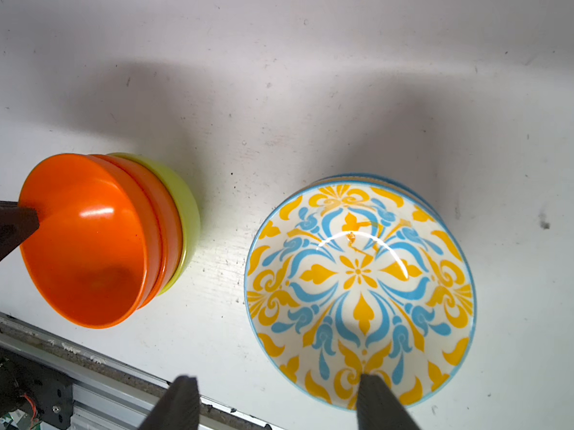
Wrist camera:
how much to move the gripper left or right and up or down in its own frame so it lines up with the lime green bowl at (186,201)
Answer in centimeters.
Left: 7.5 cm, down: 2.8 cm

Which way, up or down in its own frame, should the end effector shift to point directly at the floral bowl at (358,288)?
Down

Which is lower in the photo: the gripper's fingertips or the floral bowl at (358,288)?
The gripper's fingertips

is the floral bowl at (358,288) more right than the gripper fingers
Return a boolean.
True

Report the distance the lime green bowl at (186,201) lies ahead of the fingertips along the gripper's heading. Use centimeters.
About 17.8 cm

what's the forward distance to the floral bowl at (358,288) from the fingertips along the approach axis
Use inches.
About 4.3 in

